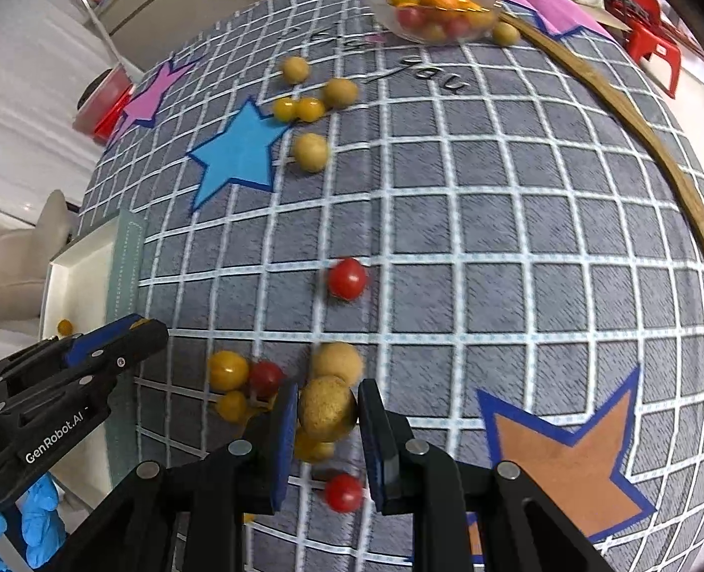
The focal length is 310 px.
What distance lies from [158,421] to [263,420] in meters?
0.174

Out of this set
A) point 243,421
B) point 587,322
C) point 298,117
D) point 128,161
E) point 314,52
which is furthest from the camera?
point 128,161

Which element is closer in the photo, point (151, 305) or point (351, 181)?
point (351, 181)

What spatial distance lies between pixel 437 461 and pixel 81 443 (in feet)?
1.230

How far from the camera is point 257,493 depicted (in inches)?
2.20

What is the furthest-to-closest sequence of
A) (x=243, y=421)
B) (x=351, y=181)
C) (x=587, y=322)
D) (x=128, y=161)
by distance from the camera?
(x=128, y=161), (x=351, y=181), (x=243, y=421), (x=587, y=322)

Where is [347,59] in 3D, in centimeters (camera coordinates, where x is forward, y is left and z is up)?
(23.1, -0.1, 21.3)

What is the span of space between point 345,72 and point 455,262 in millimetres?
199

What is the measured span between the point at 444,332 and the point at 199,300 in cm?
16.7

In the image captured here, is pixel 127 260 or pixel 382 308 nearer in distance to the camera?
pixel 382 308

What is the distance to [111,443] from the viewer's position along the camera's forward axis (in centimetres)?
16.4

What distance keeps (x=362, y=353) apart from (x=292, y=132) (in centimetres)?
17.8

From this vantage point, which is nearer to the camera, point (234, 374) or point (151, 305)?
point (234, 374)

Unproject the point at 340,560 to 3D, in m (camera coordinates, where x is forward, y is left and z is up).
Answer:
(0.127, 0.003, -0.160)

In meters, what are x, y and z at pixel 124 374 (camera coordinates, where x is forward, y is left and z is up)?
(0.199, 0.191, -0.072)

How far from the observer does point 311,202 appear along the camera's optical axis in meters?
0.196

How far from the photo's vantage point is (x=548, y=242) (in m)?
0.148

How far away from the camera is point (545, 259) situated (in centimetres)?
14.6

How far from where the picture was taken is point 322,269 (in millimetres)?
181

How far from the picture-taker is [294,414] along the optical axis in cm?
9.5

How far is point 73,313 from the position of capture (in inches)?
10.25

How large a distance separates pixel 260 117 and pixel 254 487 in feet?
0.908

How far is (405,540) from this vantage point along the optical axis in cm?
12.4
